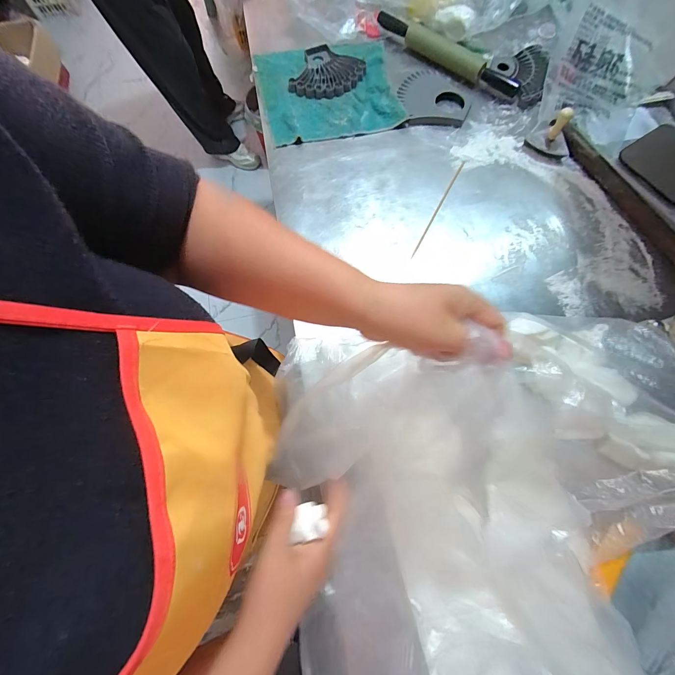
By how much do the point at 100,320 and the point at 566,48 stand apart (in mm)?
916

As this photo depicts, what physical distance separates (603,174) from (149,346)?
0.770 meters

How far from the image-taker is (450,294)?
239 millimetres

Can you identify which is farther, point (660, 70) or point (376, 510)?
point (660, 70)

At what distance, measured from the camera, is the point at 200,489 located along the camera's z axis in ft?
0.542

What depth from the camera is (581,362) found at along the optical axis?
0.437 meters

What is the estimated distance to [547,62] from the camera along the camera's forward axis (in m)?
0.635

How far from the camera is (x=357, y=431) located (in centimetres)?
35.1

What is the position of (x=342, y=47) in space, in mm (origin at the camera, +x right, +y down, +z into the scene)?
(10, -648, 715)

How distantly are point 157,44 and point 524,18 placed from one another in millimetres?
1160

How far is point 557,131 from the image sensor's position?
0.583 meters

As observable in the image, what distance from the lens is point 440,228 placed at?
57.1cm

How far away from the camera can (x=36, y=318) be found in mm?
133

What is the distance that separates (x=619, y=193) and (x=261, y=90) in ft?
2.387

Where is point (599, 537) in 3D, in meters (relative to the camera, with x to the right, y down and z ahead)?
(0.312, 0.239, 0.383)

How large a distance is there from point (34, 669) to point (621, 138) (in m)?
0.981

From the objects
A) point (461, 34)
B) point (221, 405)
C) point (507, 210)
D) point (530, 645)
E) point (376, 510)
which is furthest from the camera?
point (461, 34)

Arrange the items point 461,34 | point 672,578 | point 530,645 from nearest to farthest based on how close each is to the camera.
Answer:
point 530,645 → point 672,578 → point 461,34

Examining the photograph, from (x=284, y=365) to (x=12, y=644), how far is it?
36.4 cm

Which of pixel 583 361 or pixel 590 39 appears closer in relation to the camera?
pixel 583 361

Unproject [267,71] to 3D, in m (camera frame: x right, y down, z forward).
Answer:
(-0.152, -0.575, 0.692)

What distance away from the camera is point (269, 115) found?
64.8 centimetres

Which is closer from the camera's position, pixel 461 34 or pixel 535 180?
pixel 535 180
